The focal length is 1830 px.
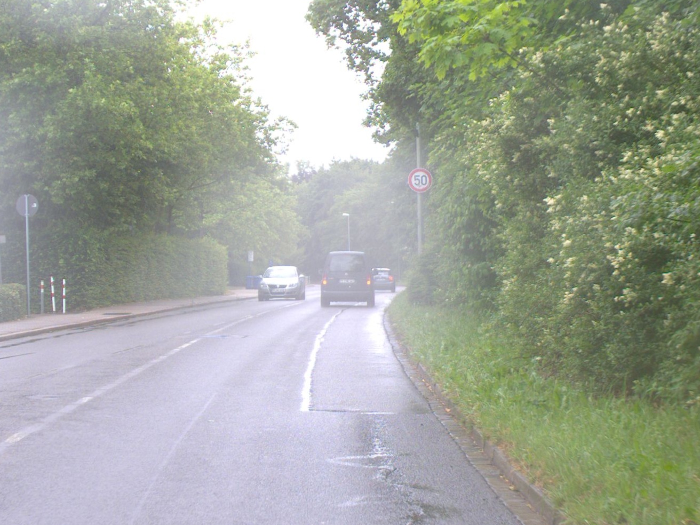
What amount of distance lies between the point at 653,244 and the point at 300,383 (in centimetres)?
830

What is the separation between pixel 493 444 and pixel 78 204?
43688 millimetres

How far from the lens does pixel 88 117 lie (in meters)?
53.8

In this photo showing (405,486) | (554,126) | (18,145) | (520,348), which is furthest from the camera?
(18,145)

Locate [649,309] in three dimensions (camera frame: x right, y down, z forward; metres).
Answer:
(2.29, 0.35, 14.08)

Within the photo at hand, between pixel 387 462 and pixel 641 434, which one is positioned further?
pixel 387 462

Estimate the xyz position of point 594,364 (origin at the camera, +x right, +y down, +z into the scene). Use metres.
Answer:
(1.99, 0.83, 14.96)

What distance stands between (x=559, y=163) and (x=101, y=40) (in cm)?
4092

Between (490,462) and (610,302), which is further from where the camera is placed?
(610,302)

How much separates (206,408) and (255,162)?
60.3m

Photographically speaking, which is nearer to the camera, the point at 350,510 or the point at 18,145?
the point at 350,510

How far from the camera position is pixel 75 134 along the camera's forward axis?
53449 mm

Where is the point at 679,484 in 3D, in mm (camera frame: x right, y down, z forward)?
(1688, 1128, 9424)

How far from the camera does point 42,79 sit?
53.1 m

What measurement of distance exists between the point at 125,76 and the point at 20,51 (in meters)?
3.42

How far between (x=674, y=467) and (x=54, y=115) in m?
45.5

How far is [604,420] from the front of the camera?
12735mm

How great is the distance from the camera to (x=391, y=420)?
17.0 m

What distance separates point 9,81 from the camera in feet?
183

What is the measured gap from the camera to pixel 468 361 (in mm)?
20963

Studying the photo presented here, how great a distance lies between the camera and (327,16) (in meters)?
33.1

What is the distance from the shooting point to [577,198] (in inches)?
661

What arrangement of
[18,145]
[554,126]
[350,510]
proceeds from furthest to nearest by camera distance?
[18,145], [554,126], [350,510]
